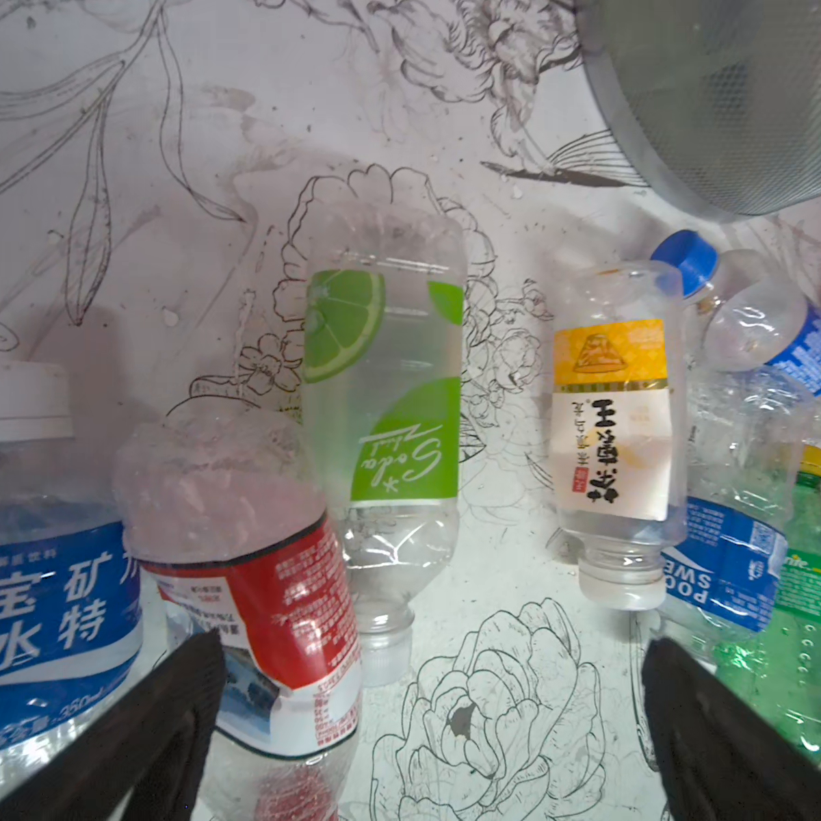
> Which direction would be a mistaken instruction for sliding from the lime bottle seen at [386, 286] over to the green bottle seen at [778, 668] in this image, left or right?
left
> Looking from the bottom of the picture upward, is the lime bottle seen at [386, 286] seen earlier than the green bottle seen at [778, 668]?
no
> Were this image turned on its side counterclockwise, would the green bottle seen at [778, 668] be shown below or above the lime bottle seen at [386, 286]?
above
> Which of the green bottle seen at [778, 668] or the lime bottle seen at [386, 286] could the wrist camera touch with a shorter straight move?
the lime bottle
